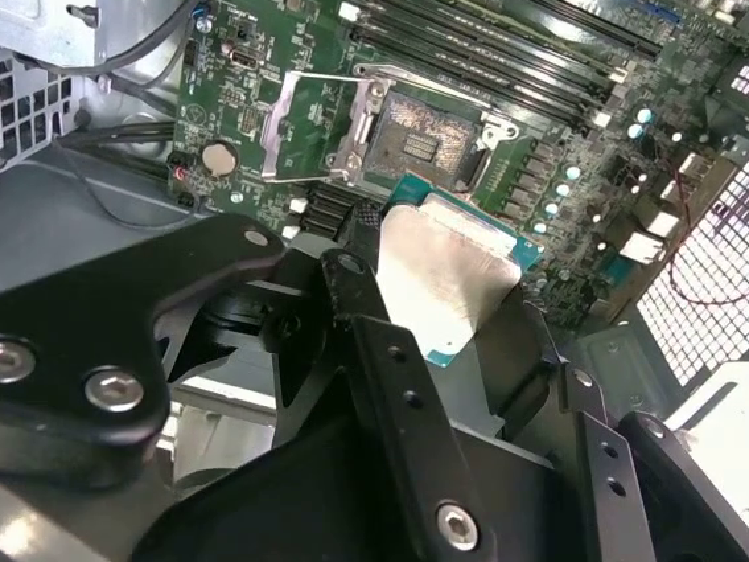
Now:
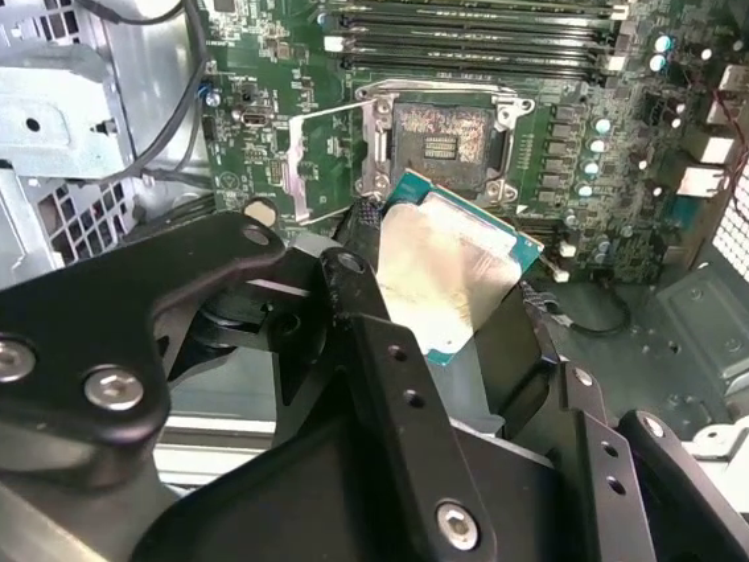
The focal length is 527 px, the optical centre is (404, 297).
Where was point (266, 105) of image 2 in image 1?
[259, 49]
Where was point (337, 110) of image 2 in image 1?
[332, 78]
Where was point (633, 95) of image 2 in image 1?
[605, 153]
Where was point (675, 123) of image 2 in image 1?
[634, 190]
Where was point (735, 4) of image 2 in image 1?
[710, 101]
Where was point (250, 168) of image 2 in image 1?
[222, 108]
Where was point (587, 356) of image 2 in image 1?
hidden
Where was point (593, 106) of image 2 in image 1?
[569, 152]
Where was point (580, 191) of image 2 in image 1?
[535, 226]
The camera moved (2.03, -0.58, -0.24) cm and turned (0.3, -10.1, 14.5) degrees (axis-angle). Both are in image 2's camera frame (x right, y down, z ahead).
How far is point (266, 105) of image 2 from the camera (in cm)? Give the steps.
Same point in image 1: (259, 49)
Lens distortion: small
Without the rotation = (259, 49) rotated by (-0.3, 10.1, -14.5) degrees = (301, 93)
Disparity in x = 301 - 266 = 35 px
Pixels from centre = 301 - 404 = -103 px
Depth = (focal length · move right - pixels from centre · move ahead) / disparity = (527 · 2.03 - (-103) · (-0.24)) / 35 = (1069.81 - 24.72) / 35 = 1045.09 / 35 = 29.9 cm
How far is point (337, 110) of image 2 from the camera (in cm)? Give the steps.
Same point in image 1: (332, 78)
Lens distortion: small
Without the rotation = (332, 78) rotated by (-0.3, 10.1, -14.5) degrees = (373, 98)
Disparity in x = 373 - 337 = 36 px
Pixels from centre = 373 - 404 = -31 px
Depth = (focal length · move right - pixels from centre · move ahead) / disparity = (527 · 2.03 - (-31) · (-0.24)) / 36 = (1069.81 - 7.44) / 36 = 1062.37 / 36 = 29.5 cm
